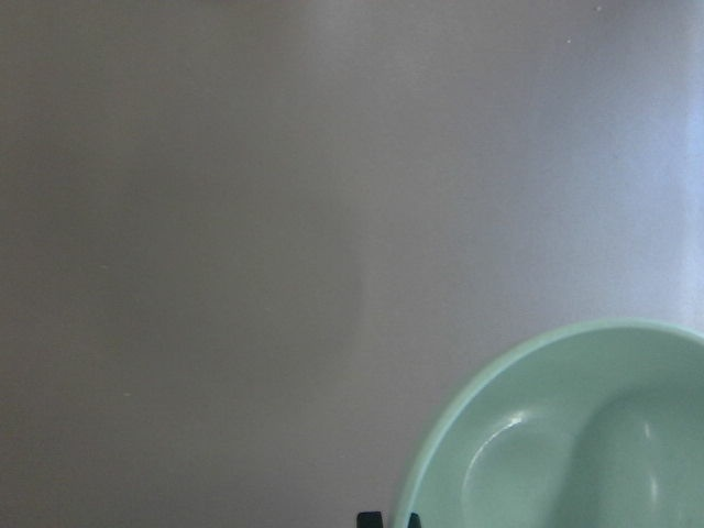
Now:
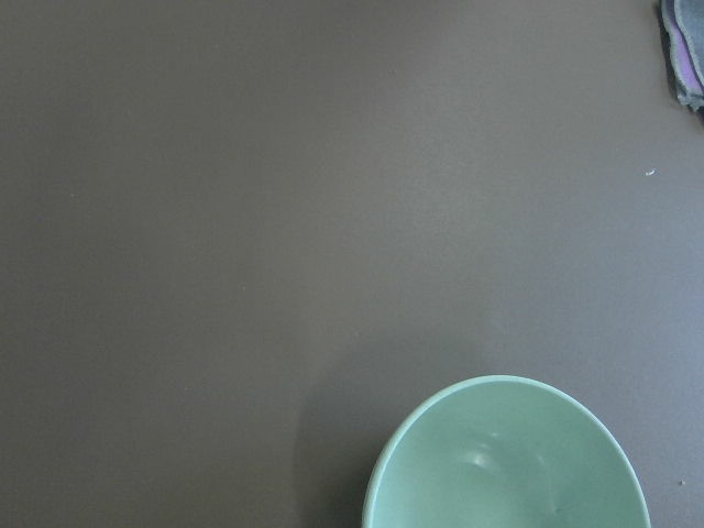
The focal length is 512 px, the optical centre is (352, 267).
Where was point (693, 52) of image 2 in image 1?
out of view
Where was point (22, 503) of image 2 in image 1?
out of view
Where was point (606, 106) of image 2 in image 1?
out of view
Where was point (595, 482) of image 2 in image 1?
out of view
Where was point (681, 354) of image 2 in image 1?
out of view
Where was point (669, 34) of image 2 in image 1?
out of view
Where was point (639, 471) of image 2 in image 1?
out of view
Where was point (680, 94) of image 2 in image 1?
out of view
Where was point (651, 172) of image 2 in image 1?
out of view
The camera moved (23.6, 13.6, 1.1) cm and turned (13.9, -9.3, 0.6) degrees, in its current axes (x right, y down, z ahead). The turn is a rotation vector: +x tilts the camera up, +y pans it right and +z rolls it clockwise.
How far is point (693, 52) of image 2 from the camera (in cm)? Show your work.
Match in image 1: out of view, so can't triangulate
Estimated depth ≈ 41.6 cm
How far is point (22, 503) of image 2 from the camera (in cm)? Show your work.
Match in image 1: out of view, so can't triangulate
Estimated depth ≈ 22.7 cm
